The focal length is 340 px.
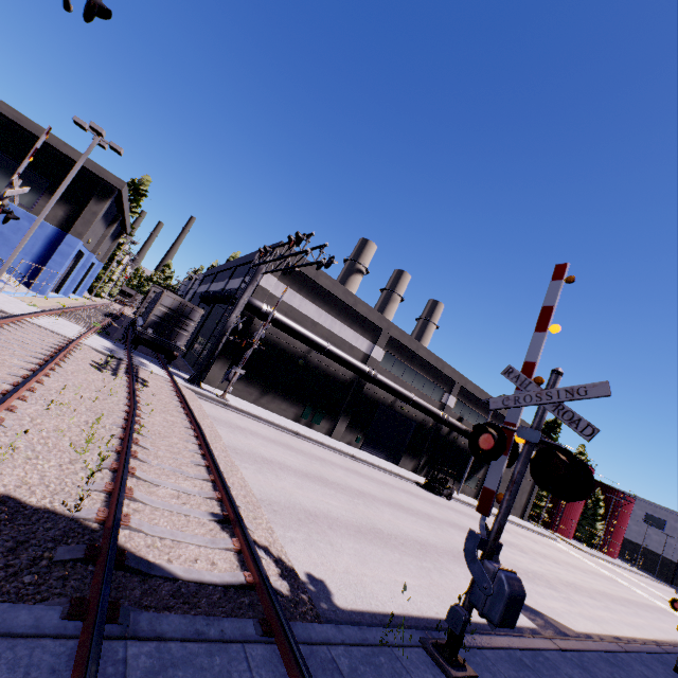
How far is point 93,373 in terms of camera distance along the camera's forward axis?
12195 mm

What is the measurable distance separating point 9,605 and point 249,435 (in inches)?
489

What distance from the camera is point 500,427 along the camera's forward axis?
6.27 m

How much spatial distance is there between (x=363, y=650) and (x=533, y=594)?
39.3 ft

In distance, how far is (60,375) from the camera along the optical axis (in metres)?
9.92

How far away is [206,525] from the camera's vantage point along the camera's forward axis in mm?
5969

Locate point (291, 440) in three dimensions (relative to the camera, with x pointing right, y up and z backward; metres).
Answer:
(-2.69, -5.78, -19.36)

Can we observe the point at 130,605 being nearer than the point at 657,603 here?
Yes

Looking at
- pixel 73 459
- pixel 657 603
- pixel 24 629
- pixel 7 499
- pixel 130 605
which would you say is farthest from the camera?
pixel 657 603

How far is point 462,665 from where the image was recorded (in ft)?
17.4

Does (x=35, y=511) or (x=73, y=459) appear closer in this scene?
(x=35, y=511)

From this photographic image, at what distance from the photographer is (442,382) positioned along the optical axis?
110ft

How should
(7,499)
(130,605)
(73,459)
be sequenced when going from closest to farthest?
(130,605)
(7,499)
(73,459)

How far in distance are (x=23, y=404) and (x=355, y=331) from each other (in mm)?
22258

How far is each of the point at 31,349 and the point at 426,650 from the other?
13.5 m

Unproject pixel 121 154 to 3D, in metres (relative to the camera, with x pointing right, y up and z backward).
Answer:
(-12.28, 10.43, -19.12)

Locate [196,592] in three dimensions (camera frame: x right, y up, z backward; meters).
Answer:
(-1.81, -3.22, -4.31)

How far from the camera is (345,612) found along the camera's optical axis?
583 centimetres

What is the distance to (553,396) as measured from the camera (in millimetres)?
5906

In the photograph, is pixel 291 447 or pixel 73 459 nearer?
pixel 73 459

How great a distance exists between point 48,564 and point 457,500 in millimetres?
32279

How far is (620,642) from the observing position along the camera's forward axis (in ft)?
39.6

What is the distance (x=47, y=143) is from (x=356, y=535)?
108 ft
